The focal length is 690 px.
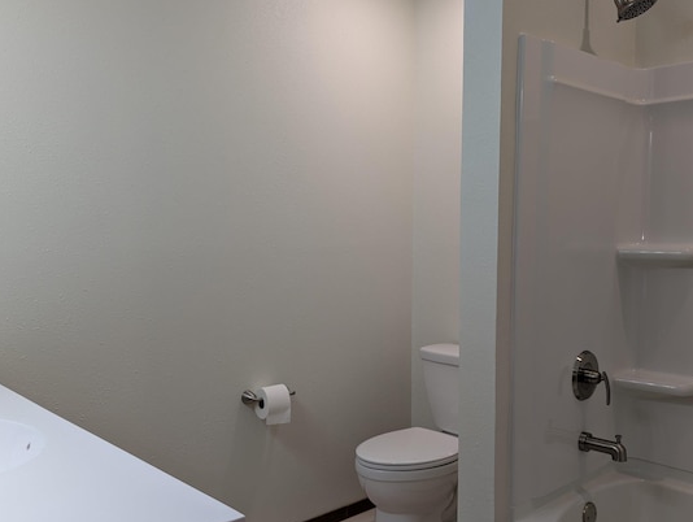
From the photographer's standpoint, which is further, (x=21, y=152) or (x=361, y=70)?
(x=361, y=70)

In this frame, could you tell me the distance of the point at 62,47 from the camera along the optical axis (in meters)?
2.18

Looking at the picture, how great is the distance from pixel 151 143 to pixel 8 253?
61 cm

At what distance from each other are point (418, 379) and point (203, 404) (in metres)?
1.19

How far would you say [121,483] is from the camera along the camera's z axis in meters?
1.05

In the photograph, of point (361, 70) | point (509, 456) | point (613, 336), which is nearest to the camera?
point (509, 456)

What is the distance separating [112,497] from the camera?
1000mm

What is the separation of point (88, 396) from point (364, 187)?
1498mm

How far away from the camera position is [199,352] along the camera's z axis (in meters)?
2.55

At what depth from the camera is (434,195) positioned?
325 cm

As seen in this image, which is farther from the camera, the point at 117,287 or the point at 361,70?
the point at 361,70

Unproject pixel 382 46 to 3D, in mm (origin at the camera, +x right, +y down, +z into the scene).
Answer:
(162, -978, 3163)

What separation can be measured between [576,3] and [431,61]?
119 cm

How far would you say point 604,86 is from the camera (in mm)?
2200

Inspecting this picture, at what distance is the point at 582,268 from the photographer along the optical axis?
215cm

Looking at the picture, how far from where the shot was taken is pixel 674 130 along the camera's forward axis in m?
2.33

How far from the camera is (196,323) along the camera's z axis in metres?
2.55

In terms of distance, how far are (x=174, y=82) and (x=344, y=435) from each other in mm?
1687

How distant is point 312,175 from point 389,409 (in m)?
1.20

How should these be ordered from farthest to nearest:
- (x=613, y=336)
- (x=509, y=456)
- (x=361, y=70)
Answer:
(x=361, y=70) > (x=613, y=336) > (x=509, y=456)

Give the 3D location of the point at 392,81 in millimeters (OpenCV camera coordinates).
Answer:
(213, -835, 3222)

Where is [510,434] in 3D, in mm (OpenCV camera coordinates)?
(460, 486, 1927)
